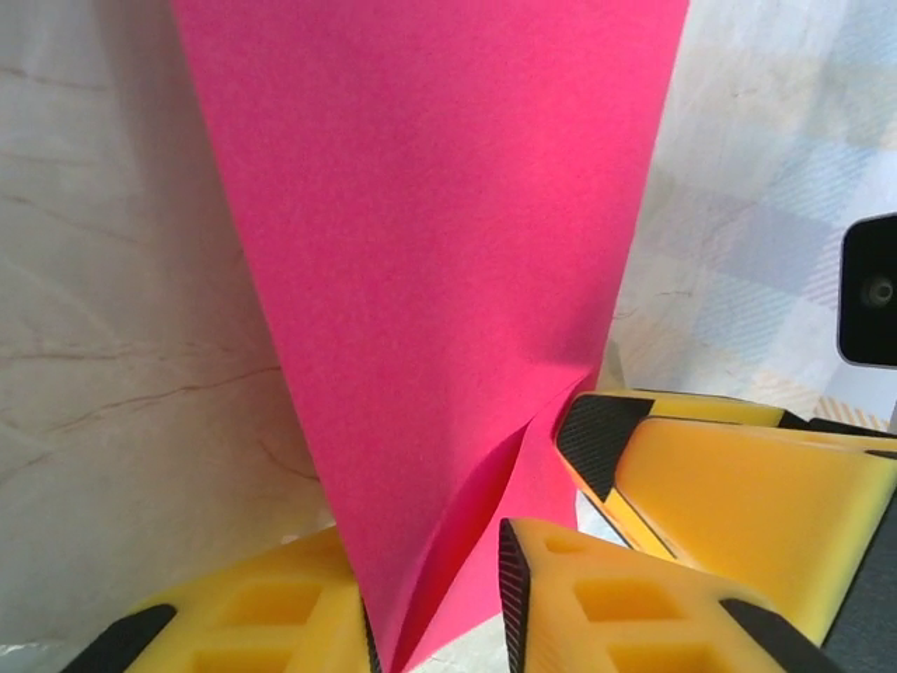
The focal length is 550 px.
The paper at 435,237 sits 5.2 centimetres from the gripper's fingertips.
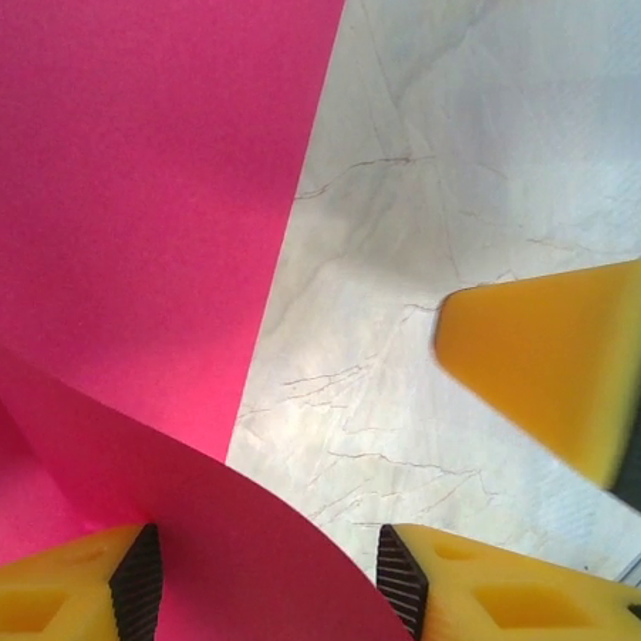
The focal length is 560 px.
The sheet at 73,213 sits 7.0 centimetres from the gripper's fingertips.
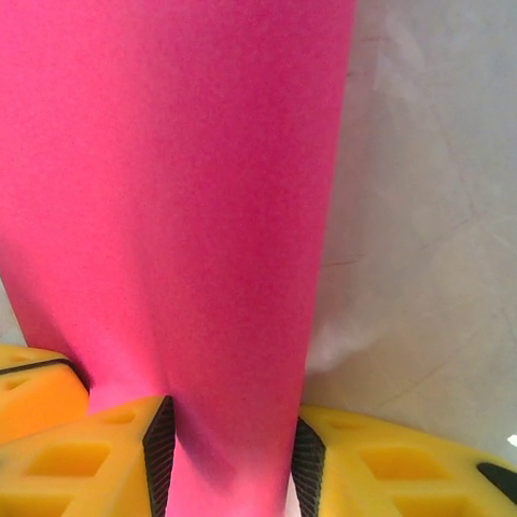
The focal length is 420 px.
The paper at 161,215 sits 5.0 centimetres from the gripper's fingertips.
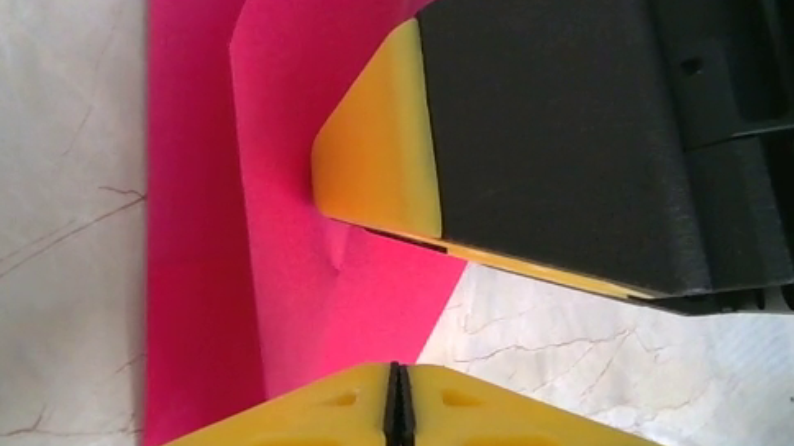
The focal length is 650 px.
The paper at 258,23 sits 7.7 centimetres from the gripper's fingertips.
